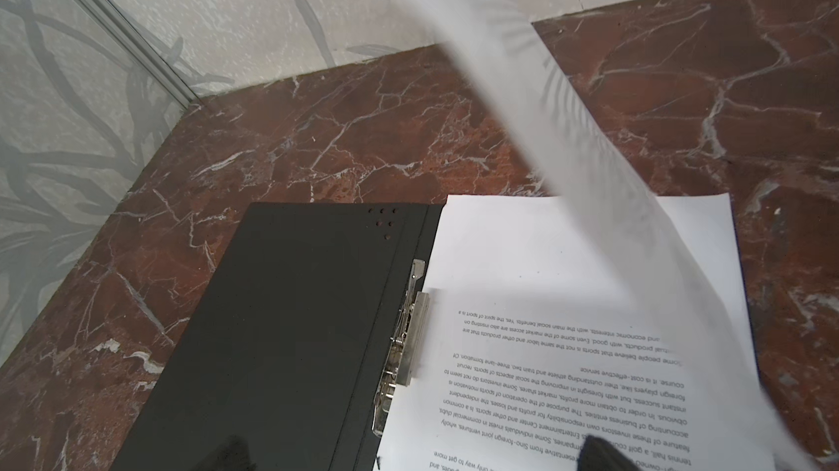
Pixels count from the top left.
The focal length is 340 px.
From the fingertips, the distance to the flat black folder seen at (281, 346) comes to 10 inches.
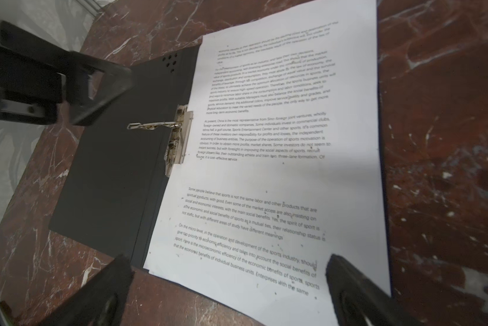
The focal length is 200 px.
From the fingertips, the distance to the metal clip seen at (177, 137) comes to 8 inches.
